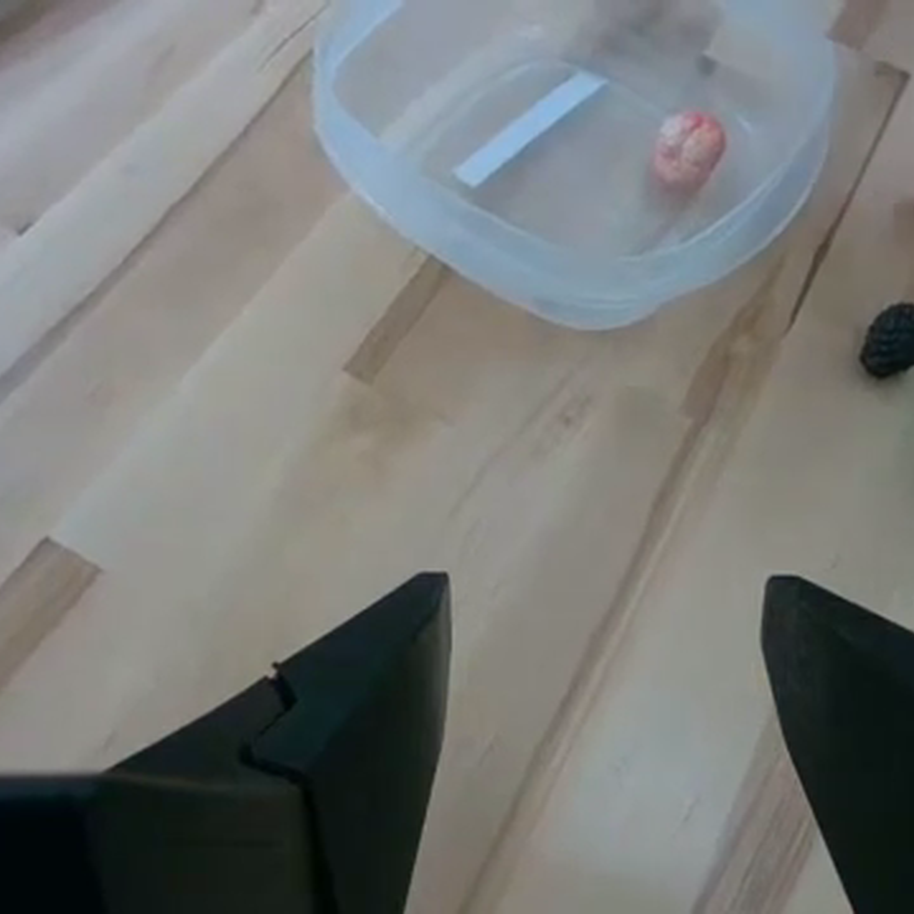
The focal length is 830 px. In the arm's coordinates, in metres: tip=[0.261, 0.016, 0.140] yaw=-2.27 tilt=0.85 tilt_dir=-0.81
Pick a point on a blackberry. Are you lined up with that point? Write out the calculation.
Blackberry: at (902, 333)
Where the gripper would land, going straight down: (512, 768)
Gap right in the picture: about 0.131 m
Gap up in the picture: about 0.141 m
Picture right, in the arm's axes = (cos(yaw), sin(yaw)) = (cos(-2.27), sin(-2.27)) = (-0.644, -0.765)
Picture up, in the arm's axes = (-sin(yaw), cos(yaw)) = (0.765, -0.644)
Move = gap right * picture right + gap up * picture up = 0.131 * (-0.644, -0.765) + 0.141 * (0.765, -0.644) = (0.024, -0.191) m
New position = tip + move = (0.261, 0.016) + (0.024, -0.191) = (0.285, -0.175) m
Length of the move = sqrt(0.024^2 + (-0.191)^2) = 0.193 m
Lined up (within 0.02 m)? 0.193 >= 0.02, so no
